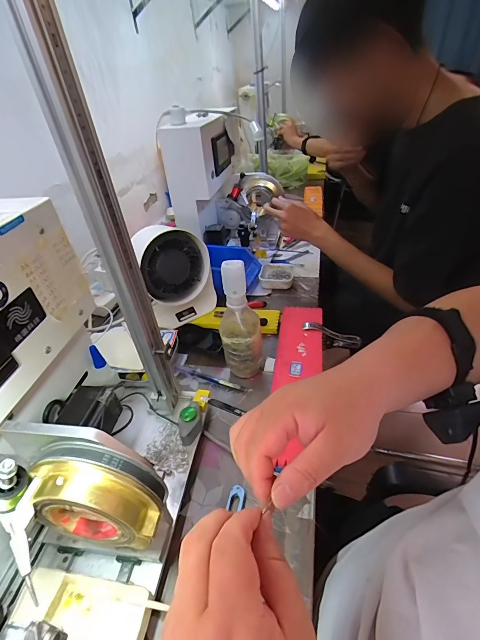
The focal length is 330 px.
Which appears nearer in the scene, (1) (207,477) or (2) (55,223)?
(2) (55,223)

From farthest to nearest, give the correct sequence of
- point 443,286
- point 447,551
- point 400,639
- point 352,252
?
point 443,286
point 352,252
point 447,551
point 400,639

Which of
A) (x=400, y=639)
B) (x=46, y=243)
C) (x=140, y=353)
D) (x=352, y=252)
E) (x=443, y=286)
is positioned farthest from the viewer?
(x=443, y=286)

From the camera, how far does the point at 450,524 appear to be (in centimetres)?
28.8

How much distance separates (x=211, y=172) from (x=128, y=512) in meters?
0.72

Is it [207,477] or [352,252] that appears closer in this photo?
[207,477]

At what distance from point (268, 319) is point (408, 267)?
0.46m

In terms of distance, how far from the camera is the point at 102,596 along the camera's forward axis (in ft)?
1.12

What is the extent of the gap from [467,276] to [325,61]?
2.182 ft

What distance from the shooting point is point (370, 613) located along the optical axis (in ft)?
0.91

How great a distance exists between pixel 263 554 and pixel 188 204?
0.75 m

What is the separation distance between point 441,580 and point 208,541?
201 millimetres

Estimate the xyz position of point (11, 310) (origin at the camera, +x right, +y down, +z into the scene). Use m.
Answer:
(-0.224, -0.010, 0.327)

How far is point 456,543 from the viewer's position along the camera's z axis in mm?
272

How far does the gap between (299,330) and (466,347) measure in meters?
0.35

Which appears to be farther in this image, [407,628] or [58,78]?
[58,78]

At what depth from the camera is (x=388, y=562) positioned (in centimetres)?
29.1

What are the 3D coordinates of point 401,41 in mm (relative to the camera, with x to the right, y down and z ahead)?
(266, -458, 549)

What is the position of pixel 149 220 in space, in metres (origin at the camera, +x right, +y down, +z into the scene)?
(-0.315, -0.346, 1.167)

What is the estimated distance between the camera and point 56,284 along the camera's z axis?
38.6cm

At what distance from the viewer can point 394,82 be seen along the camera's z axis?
69.0 cm

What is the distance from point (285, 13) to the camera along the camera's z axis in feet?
5.30

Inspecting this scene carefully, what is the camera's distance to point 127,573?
360 millimetres
